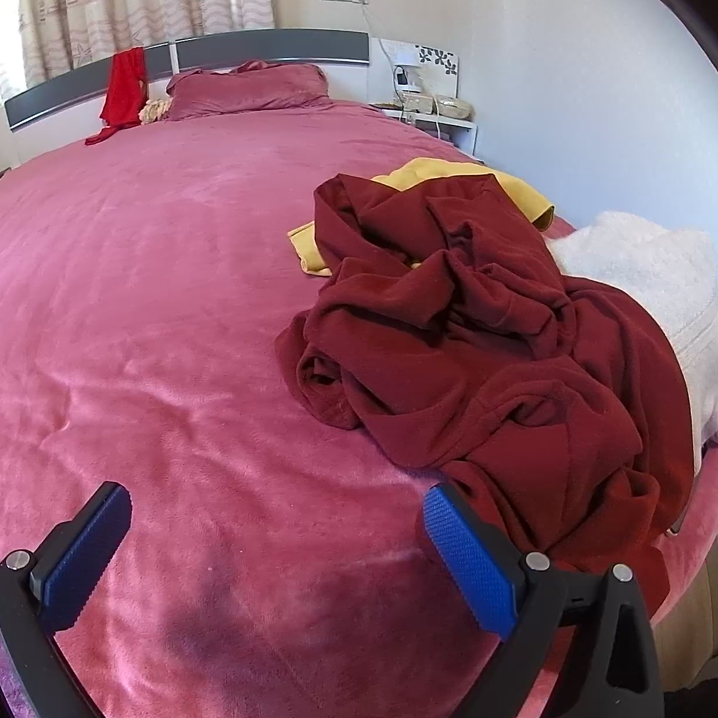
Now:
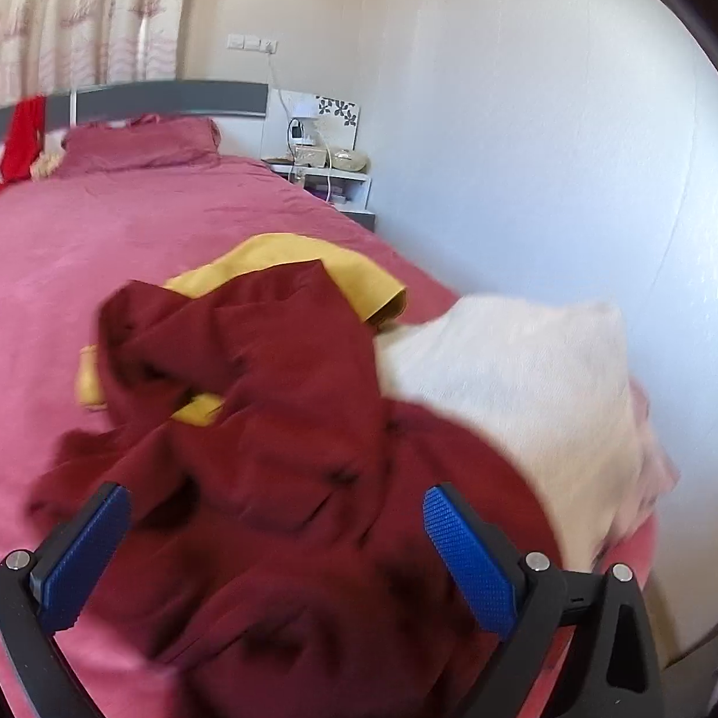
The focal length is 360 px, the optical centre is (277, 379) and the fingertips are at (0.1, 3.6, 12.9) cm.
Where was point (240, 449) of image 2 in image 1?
[491, 276]
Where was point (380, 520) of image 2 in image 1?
[579, 343]
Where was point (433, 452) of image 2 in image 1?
[604, 301]
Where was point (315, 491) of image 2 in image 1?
[544, 310]
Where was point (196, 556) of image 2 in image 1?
[460, 360]
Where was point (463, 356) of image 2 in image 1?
[608, 250]
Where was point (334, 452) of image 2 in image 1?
[547, 289]
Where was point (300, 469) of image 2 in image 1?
[530, 295]
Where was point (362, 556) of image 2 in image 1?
[577, 363]
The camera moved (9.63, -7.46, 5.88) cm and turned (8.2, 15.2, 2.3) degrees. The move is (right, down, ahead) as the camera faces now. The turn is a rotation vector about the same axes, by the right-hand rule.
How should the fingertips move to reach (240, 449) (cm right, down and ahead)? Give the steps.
Same point in image 1: (491, 276)
Lens distortion: too large to triangulate
Depth by eye ≈ 18.5 cm
Right of the camera = (x − centre x) × depth / focal length = (240 − 277) × 18.5 / 360 = -1.9 cm
Down from the camera = (y − centre y) × depth / focal length = (449 − 379) × 18.5 / 360 = 3.6 cm
From the fingertips = (right, down, depth) − fingertips = (-1.9, 3.6, 18.5) − (0.1, 3.6, 12.9) = (-2.0, 0.0, 5.6) cm
Between the fingers? no
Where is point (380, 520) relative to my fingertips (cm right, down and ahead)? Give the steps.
Same point in image 1: (579, 343)
Lens distortion: too large to triangulate
Depth by eye ≈ 16.8 cm
Right of the camera ≈ 5.2 cm
Down from the camera ≈ 7.2 cm
From the fingertips = (right, down, depth) − fingertips = (5.2, 7.2, 16.8) − (0.1, 3.6, 12.9) = (5.1, 3.6, 3.9) cm
Between the fingers? no
